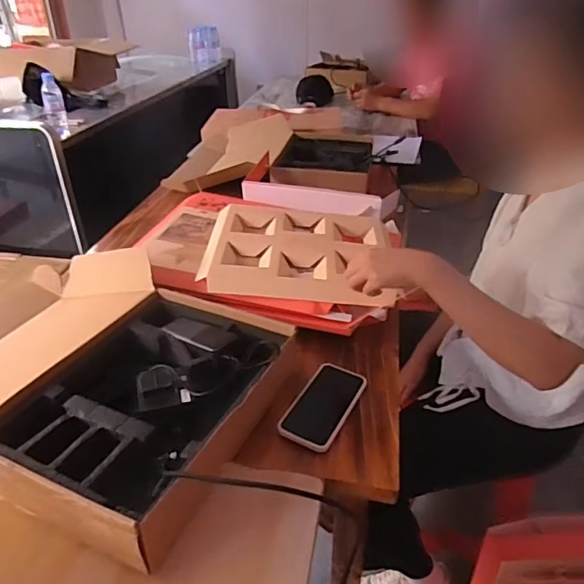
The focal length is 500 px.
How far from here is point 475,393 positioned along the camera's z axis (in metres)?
0.977

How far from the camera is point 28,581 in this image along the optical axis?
53.4 cm

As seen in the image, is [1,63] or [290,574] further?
[1,63]

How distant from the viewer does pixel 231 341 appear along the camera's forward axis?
0.748 meters

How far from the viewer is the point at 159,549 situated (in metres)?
0.542

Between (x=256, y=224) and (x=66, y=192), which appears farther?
(x=66, y=192)

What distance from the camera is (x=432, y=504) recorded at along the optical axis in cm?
140.3

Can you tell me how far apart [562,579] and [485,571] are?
0.176 m

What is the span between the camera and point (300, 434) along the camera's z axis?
695mm

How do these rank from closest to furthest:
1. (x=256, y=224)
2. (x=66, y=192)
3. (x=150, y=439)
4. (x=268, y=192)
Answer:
(x=150, y=439)
(x=256, y=224)
(x=268, y=192)
(x=66, y=192)

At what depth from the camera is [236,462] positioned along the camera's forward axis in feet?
2.146

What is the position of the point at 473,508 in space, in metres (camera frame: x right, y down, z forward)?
(0.478, 0.570, 1.338)

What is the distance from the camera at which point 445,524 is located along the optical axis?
1.355 m

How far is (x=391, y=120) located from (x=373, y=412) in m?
1.906

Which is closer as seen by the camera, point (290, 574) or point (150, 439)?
point (290, 574)

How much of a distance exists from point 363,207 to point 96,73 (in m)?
1.722

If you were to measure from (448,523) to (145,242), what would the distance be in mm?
1067

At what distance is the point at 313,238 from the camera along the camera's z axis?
105.4 cm

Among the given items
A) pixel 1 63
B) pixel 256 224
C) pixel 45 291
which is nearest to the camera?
pixel 45 291

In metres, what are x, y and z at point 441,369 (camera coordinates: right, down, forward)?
(0.313, 0.161, 1.055)

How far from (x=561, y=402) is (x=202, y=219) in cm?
79.1

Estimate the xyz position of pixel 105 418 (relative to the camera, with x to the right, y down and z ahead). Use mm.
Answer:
(-232, 158, 630)

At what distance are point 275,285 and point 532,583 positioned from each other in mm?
737
